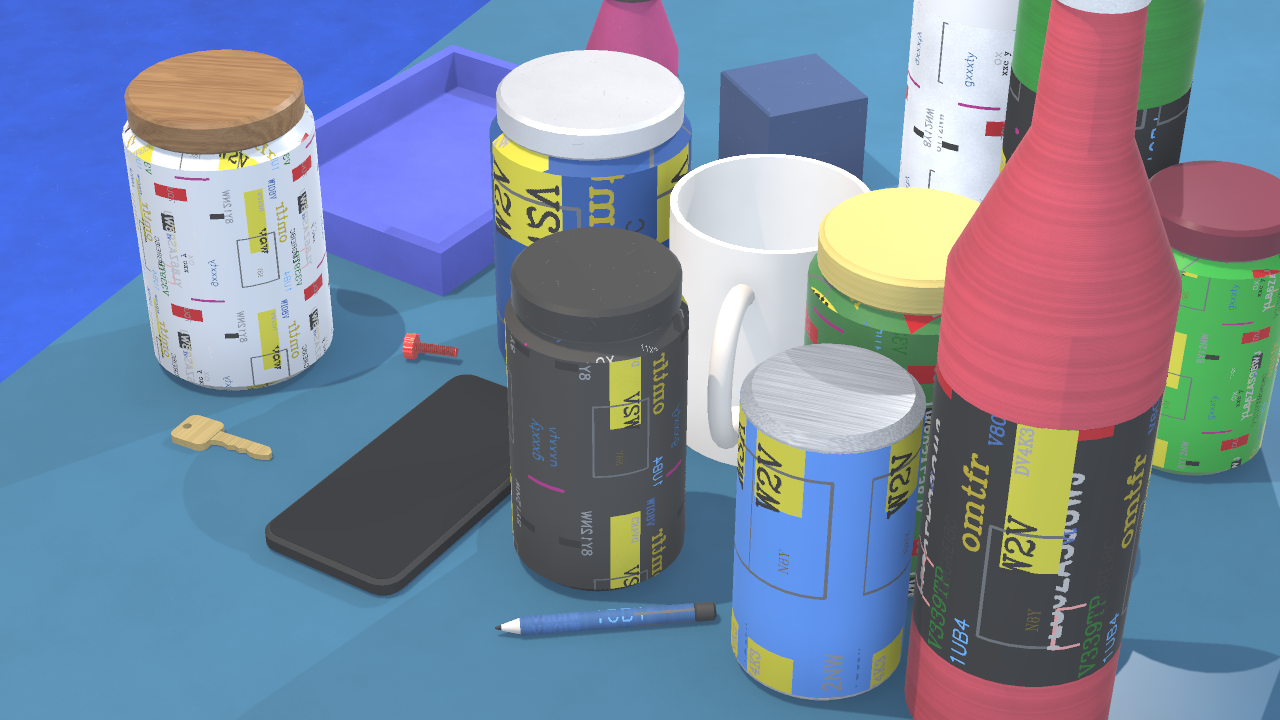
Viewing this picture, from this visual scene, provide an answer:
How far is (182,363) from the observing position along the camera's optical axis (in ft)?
3.09

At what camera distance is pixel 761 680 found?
0.78 metres

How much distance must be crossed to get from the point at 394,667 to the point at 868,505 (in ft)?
0.65

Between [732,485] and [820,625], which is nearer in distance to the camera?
[820,625]

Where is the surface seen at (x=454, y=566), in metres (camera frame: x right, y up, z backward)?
(-0.075, -0.084, -0.845)

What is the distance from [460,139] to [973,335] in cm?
53.9

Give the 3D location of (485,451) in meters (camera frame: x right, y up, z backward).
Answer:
(-0.067, -0.040, -0.897)

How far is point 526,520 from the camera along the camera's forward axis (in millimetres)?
822

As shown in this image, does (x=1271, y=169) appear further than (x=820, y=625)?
Yes

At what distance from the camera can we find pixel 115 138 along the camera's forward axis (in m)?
2.56

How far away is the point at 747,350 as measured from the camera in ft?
2.85

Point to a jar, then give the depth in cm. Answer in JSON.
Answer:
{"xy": [597, 407], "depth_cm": 77.5}

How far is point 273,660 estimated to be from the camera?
797 millimetres

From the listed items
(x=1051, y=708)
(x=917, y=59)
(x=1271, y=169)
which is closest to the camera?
(x=1051, y=708)

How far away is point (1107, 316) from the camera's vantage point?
0.65 metres

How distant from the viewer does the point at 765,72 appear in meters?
1.10

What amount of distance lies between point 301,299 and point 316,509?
0.384 ft

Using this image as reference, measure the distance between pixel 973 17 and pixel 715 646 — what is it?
1.025ft

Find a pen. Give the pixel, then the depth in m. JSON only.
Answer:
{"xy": [611, 619], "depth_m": 0.808}
